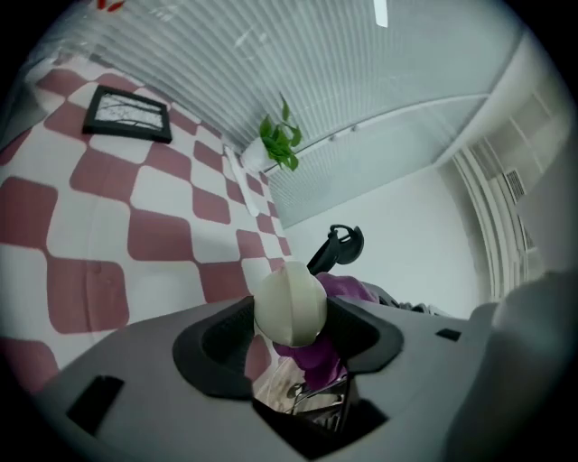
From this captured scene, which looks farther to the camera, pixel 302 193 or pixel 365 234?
pixel 365 234

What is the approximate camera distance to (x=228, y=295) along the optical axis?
0.621ft

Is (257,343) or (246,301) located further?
(257,343)

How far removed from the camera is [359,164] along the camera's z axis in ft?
2.794

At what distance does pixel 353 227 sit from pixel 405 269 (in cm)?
86.9

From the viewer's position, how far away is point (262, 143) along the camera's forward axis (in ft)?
1.159

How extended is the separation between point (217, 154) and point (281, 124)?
215 mm

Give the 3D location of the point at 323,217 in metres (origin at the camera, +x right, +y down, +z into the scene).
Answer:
(0.412, -0.151, 1.655)

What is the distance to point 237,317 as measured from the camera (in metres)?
0.082

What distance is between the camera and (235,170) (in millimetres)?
347

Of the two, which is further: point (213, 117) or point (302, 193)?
point (302, 193)

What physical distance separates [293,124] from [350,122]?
260mm

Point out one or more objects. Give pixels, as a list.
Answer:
- container (291, 306)

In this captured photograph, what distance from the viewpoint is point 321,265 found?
539 millimetres

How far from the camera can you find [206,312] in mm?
70

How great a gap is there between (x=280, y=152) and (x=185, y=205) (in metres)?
0.304

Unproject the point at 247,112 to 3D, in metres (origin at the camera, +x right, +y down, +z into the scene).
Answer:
(-0.136, -0.369, 0.338)

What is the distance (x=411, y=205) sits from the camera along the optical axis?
133.1 centimetres
